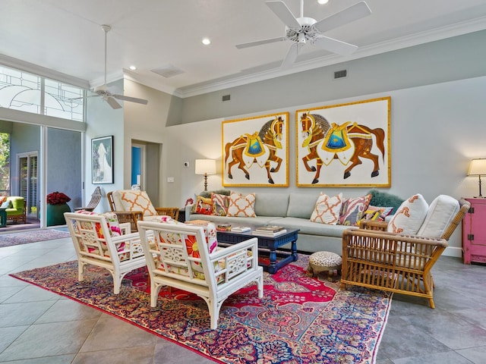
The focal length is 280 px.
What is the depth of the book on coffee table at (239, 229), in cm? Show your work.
Endpoints: (230, 229), (251, 229)
Physical span: about 25.8 cm
Span in the image = 251 - 230 = 21 px
Depth = focal length * physical span / span in the image = 280 * 25.8 / 21 = 344.0 cm
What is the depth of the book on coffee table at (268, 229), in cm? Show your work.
Endpoints: (256, 228), (284, 230)
Physical span: about 32.8 cm
Span in the image = sqrt((284 - 256)^2 + (230 - 228)^2) = 28 px
Depth = focal length * physical span / span in the image = 280 * 32.8 / 28 = 328.0 cm
